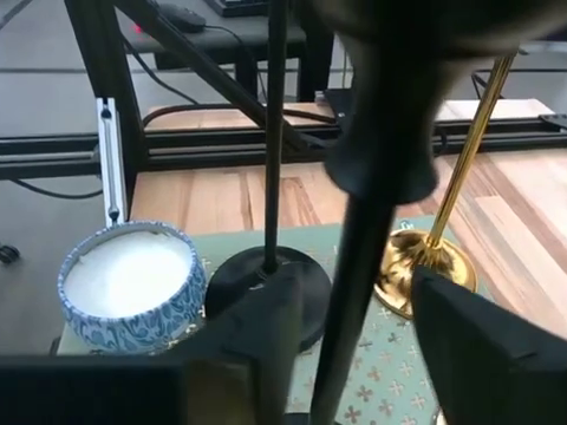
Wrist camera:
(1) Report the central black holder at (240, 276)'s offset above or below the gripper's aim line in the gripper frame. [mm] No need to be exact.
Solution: You'd move 46 mm down.
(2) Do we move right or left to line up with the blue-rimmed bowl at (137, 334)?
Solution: Should be left.
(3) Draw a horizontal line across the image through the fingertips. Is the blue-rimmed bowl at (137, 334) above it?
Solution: No.
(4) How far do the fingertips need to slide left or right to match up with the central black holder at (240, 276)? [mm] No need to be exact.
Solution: Roughly 53 mm left.
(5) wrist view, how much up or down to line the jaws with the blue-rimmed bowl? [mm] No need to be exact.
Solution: Shift 49 mm down to line up.
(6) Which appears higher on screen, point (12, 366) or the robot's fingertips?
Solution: In the shot, the robot's fingertips appear higher than point (12, 366).
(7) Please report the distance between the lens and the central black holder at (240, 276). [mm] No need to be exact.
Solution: Depth: 202 mm.
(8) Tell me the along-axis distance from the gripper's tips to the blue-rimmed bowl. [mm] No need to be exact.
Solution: Roughly 37 mm ahead of the tips.
